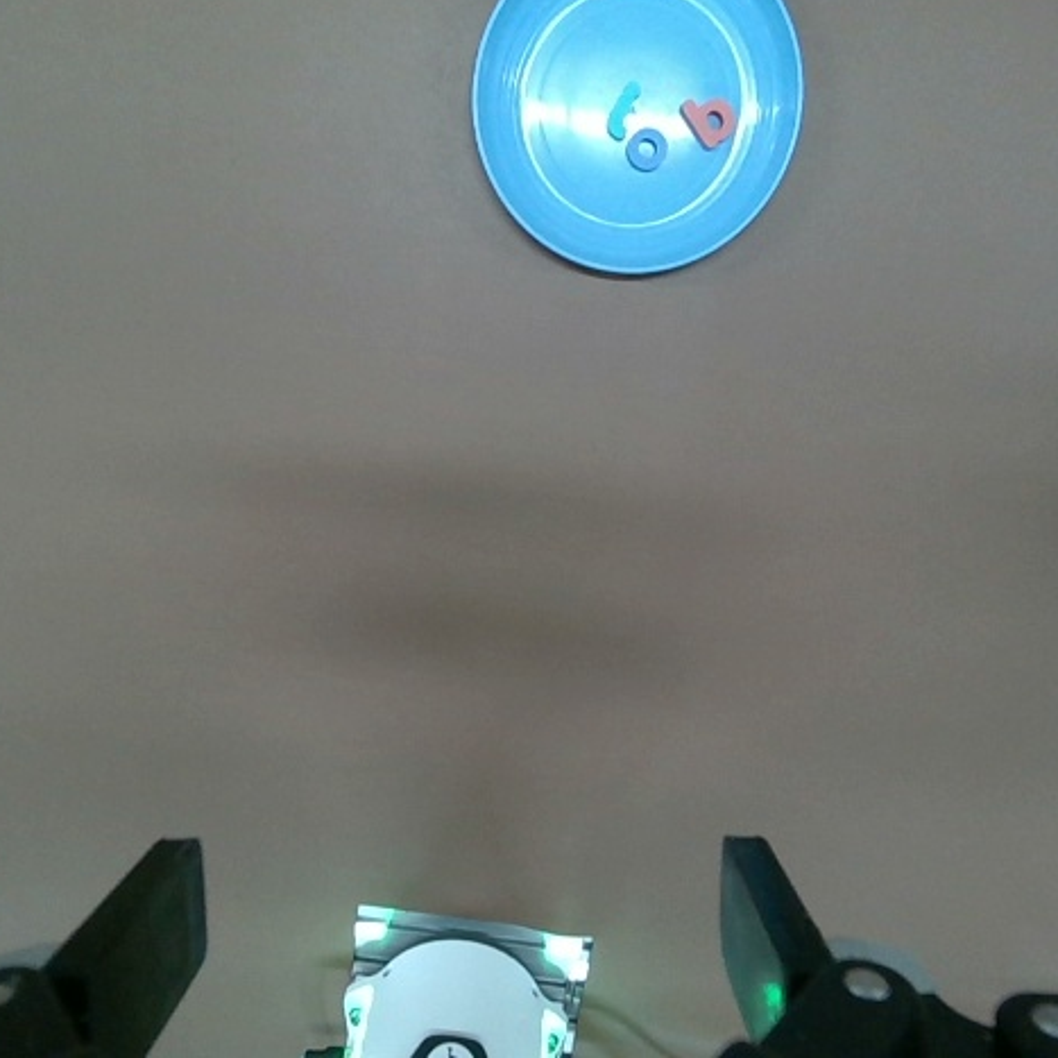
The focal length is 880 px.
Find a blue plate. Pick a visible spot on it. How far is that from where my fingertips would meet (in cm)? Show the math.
Where the fingertips would meet: pixel (466, 855), depth ≈ 16.4 cm
Blue plate: pixel (572, 200), depth ≈ 55.2 cm
Forward = object depth − fingertip depth = 55.2 − 16.4 = 38.8 cm
Right of the fingertips ≈ 4.2 cm
Down from the fingertips ≈ -26.6 cm
Total distance = √(forward² + right² + down²) = √(38.8² + 4.2² + (-26.6)²) = 47.2 cm
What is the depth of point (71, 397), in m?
0.599
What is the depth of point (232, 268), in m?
0.574
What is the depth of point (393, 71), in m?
0.540
